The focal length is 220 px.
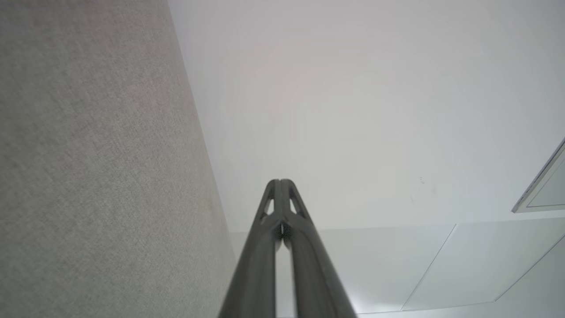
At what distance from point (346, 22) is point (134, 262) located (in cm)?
54.5

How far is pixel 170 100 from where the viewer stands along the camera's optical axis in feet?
0.913

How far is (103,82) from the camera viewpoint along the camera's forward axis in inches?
6.80

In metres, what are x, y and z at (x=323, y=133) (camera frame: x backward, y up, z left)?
(-0.599, 0.055, -0.117)

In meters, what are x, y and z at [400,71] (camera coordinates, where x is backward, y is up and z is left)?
(-0.513, 0.197, -0.286)

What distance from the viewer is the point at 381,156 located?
24.94 inches

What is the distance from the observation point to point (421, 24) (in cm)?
46.1

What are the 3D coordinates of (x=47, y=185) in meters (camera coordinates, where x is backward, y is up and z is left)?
(-0.126, -0.020, 0.145)

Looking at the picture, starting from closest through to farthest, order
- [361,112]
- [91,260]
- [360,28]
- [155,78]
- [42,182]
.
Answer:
[42,182] < [91,260] < [155,78] < [360,28] < [361,112]

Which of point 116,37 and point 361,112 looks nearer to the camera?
point 116,37

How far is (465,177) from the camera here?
2.182ft

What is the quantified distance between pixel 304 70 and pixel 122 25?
0.386 meters

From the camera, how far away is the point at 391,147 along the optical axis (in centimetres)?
61.9

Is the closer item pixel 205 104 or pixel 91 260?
pixel 91 260

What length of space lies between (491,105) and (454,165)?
19.4cm

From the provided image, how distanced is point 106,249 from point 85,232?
0.086 ft

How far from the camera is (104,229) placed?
0.167 m

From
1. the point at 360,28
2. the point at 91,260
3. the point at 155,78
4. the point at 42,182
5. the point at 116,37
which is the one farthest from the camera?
the point at 360,28

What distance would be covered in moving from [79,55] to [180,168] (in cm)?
16.9

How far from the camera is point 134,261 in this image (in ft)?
0.645

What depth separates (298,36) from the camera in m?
0.477

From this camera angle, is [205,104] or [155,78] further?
[205,104]

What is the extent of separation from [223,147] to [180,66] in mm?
334
